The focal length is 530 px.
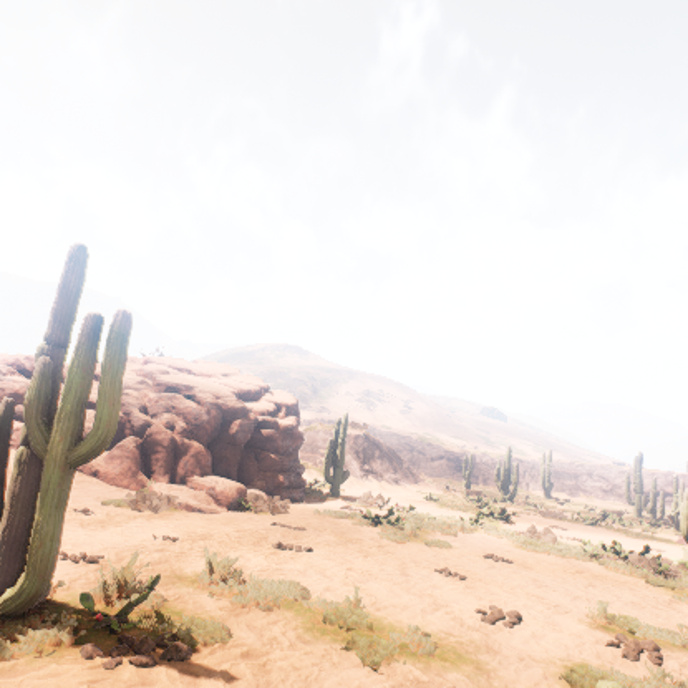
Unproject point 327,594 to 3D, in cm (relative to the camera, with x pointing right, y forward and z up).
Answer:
(-25, 735, -352)

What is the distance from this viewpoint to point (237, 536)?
1049 cm

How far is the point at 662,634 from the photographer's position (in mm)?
7536

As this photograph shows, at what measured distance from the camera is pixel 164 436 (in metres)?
15.9

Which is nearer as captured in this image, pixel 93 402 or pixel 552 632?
pixel 552 632

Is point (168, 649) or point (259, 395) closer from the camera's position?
point (168, 649)

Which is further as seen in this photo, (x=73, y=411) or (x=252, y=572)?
(x=252, y=572)

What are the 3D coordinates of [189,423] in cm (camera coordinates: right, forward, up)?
(-491, 1662, -259)

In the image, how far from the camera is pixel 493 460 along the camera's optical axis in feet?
204

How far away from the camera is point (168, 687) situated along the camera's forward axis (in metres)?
4.12

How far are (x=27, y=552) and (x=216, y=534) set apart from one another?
533 cm

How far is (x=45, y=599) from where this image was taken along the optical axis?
5.24m

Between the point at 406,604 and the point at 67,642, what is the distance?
14.7ft

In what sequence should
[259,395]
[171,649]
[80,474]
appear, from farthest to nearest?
[259,395] > [80,474] > [171,649]

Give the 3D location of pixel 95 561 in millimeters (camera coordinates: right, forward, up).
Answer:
(-3473, 7255, -3052)

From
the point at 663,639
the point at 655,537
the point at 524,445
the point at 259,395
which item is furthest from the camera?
the point at 524,445

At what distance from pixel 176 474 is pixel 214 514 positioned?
327 centimetres

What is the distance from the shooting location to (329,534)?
12.3 meters

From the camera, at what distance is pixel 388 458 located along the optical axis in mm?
36374

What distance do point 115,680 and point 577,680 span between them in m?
4.38

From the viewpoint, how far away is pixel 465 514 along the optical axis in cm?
2237

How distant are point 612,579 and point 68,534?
35.7 ft

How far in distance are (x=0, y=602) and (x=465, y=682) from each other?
4444mm
